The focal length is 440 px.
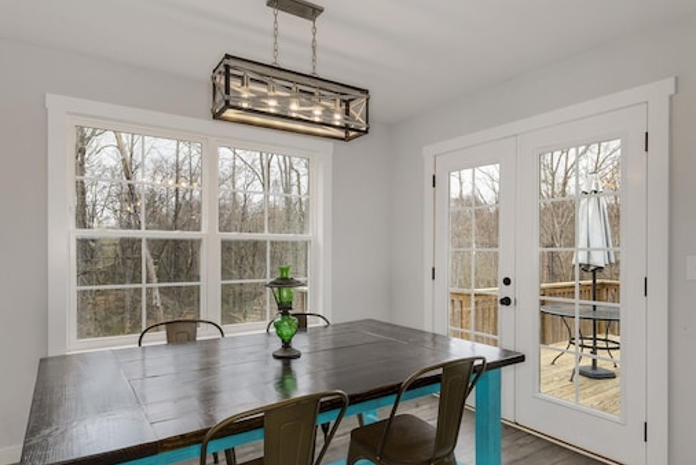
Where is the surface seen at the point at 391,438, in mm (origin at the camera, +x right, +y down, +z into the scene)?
(193, 918, 1922)

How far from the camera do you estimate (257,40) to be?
2719 mm

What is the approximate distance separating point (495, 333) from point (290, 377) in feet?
7.09

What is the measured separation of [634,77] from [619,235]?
0.92 meters

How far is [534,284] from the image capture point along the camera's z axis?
3134mm

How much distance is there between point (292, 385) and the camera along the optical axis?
1.68 meters

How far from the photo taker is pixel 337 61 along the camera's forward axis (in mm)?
2995

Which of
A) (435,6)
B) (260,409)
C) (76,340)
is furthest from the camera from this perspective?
(76,340)

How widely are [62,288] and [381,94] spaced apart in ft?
8.84

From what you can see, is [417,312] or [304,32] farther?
[417,312]

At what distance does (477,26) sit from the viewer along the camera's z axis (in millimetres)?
2592

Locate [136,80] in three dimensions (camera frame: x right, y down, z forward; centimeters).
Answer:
(-146, -104, 306)

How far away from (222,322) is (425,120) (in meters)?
2.48

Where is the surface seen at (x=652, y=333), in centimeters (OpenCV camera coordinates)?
(173, 58, 251)

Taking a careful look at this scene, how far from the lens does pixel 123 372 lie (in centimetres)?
182

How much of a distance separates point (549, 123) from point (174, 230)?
276 cm

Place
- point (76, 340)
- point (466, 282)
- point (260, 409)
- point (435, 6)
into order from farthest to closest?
point (466, 282)
point (76, 340)
point (435, 6)
point (260, 409)

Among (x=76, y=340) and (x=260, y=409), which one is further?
(x=76, y=340)

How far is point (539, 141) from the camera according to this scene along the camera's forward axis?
314cm

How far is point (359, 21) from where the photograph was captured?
250cm

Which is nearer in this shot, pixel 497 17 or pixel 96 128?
pixel 497 17

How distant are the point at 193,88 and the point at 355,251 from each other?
75.4 inches

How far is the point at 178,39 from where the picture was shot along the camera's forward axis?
2678 mm
